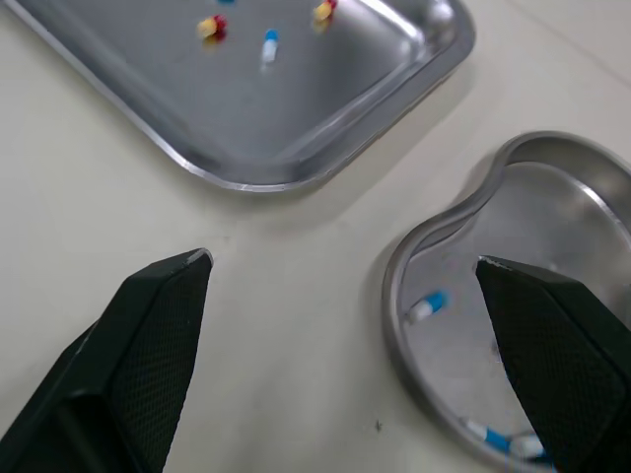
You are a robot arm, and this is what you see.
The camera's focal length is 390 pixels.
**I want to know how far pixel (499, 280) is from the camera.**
9.1 centimetres

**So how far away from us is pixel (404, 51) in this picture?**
24.3 centimetres

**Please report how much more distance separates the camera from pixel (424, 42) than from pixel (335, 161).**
8.5 centimetres

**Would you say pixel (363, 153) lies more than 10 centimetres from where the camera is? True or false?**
True

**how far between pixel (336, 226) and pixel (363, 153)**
4.6 centimetres

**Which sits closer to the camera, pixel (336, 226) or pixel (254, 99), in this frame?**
Pixel (336, 226)

